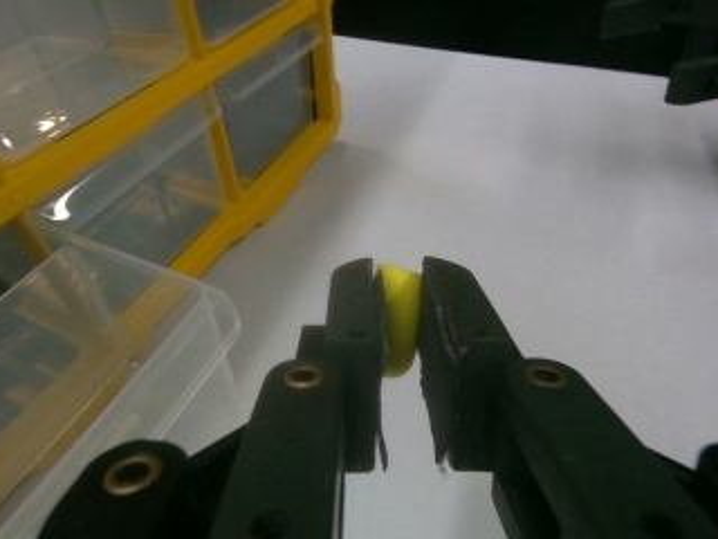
### Is the open drawer at <86, 337> or the yellow plug at <398, 317> the nearer one?
the yellow plug

### How far from the camera would you say pixel <297, 230> is? (Unit: millimetres) Roughly is fine.
337 mm

### Pick the farther one: pixel <41, 304> or pixel <81, 389>.
pixel <81, 389>

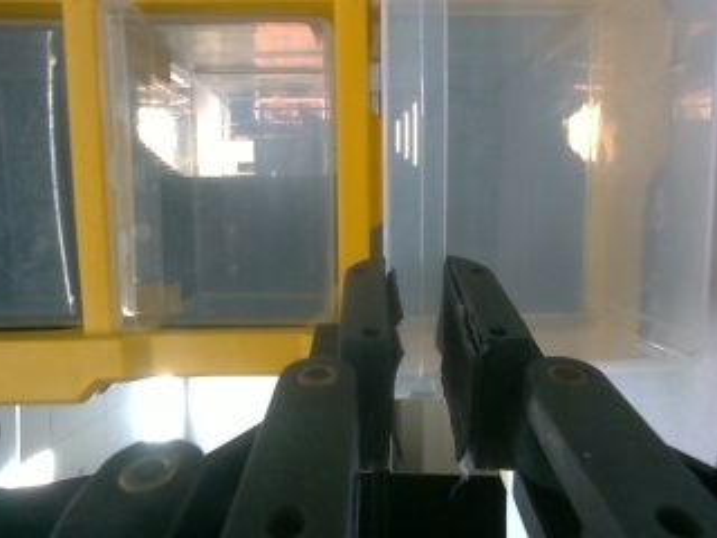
### Is pixel <709, 117> or pixel <234, 189> the nearer one?
pixel <709, 117>

### How far from the camera would you say pixel <45, 431> is? (Unit: millimetres) Roughly is fine.
1792 mm

### Pick the farther one: pixel <346, 400> or pixel <684, 54>.
pixel <684, 54>

